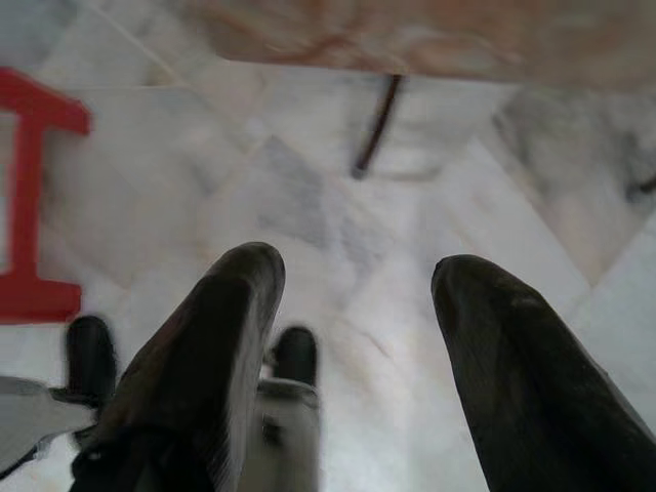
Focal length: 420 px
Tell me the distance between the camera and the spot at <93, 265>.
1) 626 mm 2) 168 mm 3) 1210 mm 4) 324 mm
1) 626 mm
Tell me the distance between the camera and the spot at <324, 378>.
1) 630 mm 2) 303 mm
1) 630 mm
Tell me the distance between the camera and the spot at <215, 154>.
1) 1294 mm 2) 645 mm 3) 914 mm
2) 645 mm
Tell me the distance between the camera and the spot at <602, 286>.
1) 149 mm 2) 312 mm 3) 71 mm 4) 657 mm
4) 657 mm
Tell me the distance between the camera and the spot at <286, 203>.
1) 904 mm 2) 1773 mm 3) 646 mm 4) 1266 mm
3) 646 mm
